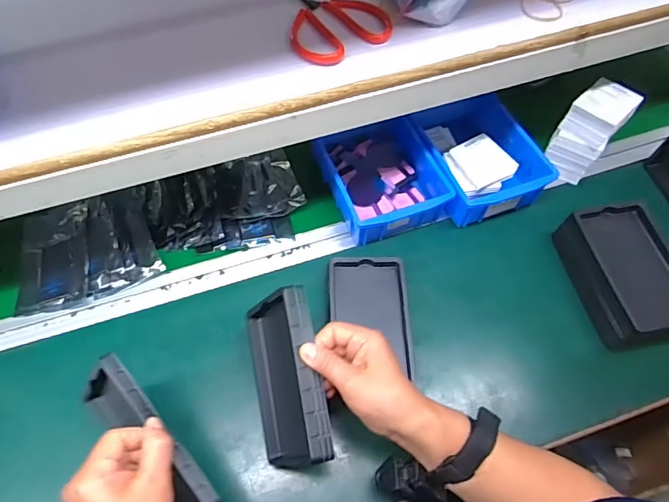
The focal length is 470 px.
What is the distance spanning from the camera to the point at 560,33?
0.49 metres

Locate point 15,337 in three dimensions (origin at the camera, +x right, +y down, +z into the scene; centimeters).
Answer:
(-38.9, 10.5, 54.5)

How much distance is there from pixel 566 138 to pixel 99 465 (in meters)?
0.64

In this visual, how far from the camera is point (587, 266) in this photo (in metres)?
0.56

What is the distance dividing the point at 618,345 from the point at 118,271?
597 mm

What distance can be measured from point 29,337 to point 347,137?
1.636 feet

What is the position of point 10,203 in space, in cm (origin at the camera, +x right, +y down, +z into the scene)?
(-30.0, -4.3, 41.8)

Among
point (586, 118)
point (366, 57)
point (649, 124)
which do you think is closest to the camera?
point (366, 57)

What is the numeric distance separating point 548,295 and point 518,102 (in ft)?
1.17

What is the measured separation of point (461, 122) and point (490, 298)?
0.27 meters

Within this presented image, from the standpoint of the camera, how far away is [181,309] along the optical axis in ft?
1.85

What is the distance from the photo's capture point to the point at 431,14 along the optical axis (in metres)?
0.47

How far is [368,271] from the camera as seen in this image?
57.5 cm

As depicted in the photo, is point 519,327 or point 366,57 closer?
point 366,57

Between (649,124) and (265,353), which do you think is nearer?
(265,353)

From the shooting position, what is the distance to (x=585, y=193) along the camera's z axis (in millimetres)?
672

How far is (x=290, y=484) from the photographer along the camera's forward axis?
1.550ft

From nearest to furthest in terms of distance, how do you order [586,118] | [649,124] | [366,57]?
[366,57] < [586,118] < [649,124]

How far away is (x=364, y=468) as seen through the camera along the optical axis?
485mm

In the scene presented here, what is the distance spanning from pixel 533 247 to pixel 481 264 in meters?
0.08

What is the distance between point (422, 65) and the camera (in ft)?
1.49

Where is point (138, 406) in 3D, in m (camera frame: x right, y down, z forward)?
(-0.165, 0.131, 0.380)

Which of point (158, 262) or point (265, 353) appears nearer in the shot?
point (265, 353)
